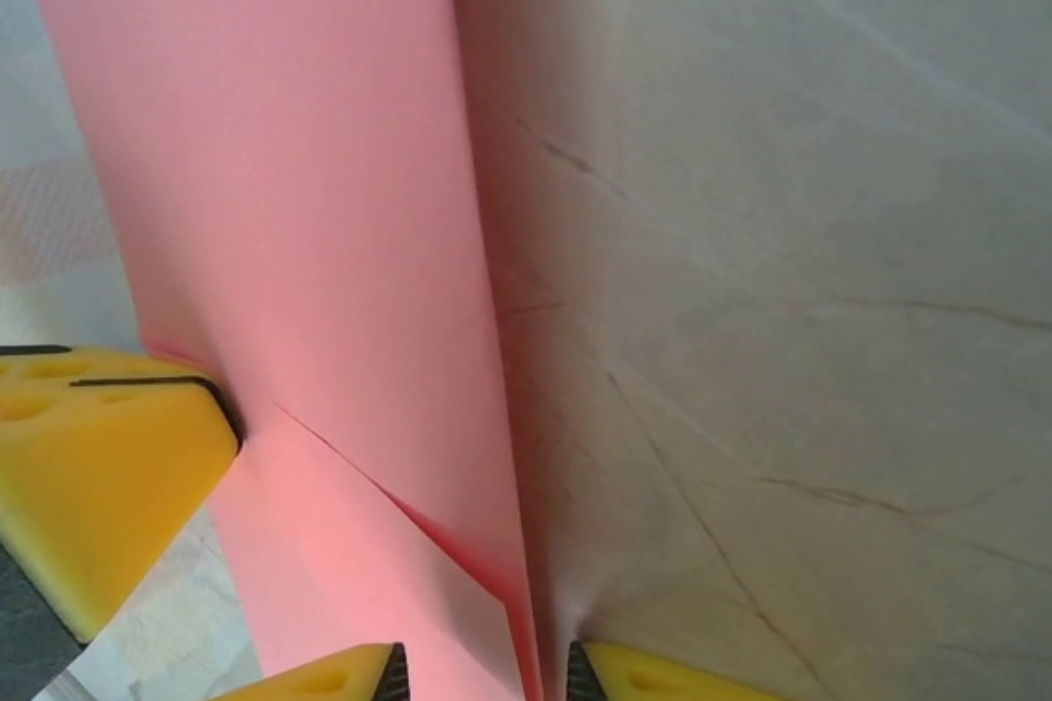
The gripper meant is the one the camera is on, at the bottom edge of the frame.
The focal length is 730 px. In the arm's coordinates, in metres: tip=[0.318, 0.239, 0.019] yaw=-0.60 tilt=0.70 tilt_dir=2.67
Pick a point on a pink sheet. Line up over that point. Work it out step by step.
Pink sheet: pixel (269, 106)
Spot straight below the gripper: (523, 643)
Gap right in the image ~ -0.037 m
Gap up in the image ~ 0.064 m
Image right, in the arm's axes = (cos(yaw), sin(yaw)) = (cos(-0.60), sin(-0.60)) = (0.825, -0.565)
Image up, in the arm's axes = (-sin(yaw), cos(yaw)) = (0.565, 0.825)
Move = gap right * image right + gap up * image up = -0.037 * (0.825, -0.565) + 0.064 * (0.565, 0.825) = (0.006, 0.074) m
New position = tip + move = (0.318, 0.239) + (0.006, 0.074) = (0.324, 0.313) m
Distance to move = sqrt(0.006**2 + 0.074**2) = 0.074 m
Already lined up (within 0.02 m)? 0.074 >= 0.02, so no
